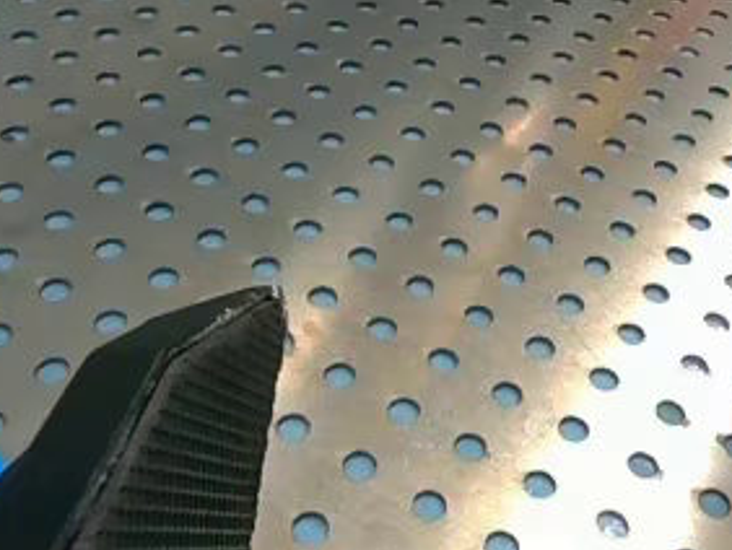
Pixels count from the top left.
The camera's distance to point [520, 185] comes out to 25.1 cm.
Point [611, 247] and point [79, 19] sit about 15.8 cm from each other.
Taking depth into account, point [206, 169] and point [281, 265] are 3.7 cm apart.
The distance from the camera to point [237, 81] is 27.1 cm.
Given point [611, 247] and point [305, 55], the farther one from the lens is point [305, 55].
